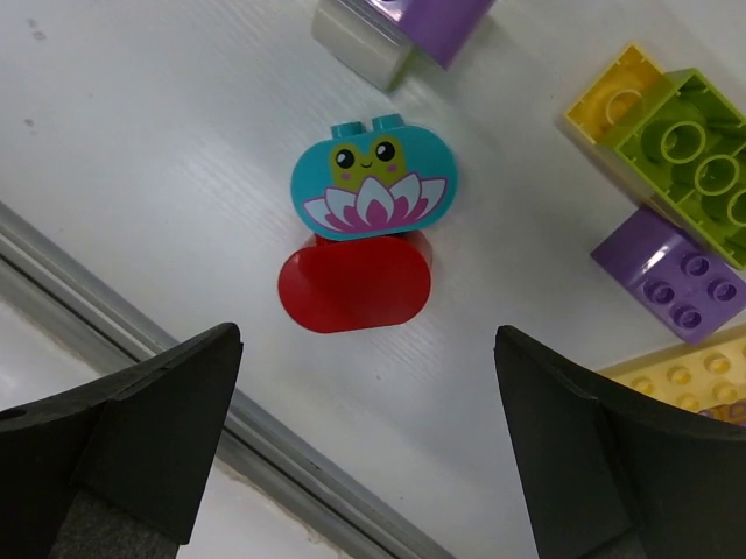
Would a small pan to the left move the small purple brick @ column 682, row 282 closer to the edge of the picture?
yes
If sunlight bounced off a mirror at the small purple brick @ column 682, row 282 and landed on the red rounded flower-printed plastic brick @ column 361, row 284, which way in the frame would the reflected light travel, right or left?
left
